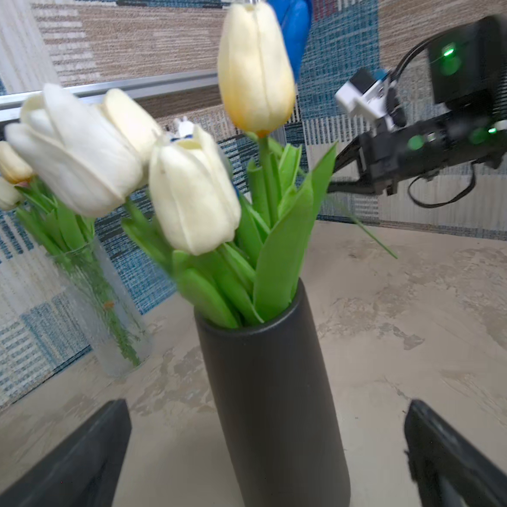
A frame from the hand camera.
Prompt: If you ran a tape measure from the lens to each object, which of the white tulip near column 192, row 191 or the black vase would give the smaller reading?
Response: The white tulip.

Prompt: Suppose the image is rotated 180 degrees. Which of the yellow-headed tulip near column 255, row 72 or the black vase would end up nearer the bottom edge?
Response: The yellow-headed tulip.

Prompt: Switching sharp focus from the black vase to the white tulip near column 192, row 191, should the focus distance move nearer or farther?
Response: Nearer.

